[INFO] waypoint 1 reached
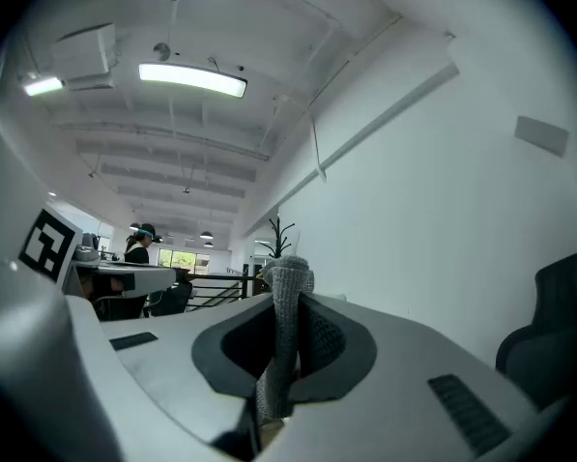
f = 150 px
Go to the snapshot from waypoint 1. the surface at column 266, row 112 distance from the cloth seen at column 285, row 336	2.71 meters
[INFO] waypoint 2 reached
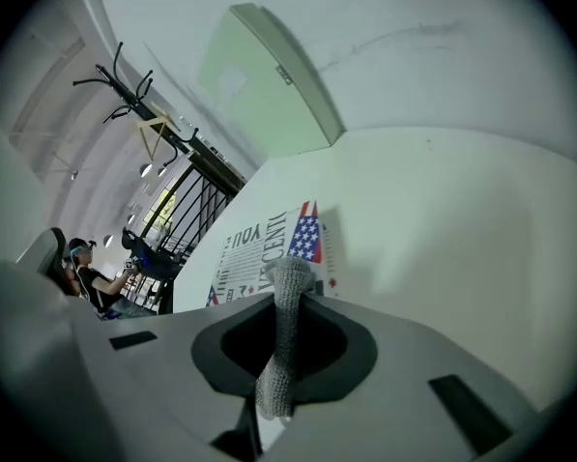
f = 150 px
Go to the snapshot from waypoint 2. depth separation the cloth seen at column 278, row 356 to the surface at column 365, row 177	0.09 meters
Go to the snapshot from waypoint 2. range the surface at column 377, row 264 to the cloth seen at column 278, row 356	0.11 meters
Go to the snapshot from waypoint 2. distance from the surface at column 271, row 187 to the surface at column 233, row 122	0.46 meters
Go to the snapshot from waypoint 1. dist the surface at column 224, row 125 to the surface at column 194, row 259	4.53 meters
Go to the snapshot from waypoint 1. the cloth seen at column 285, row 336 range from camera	0.09 meters
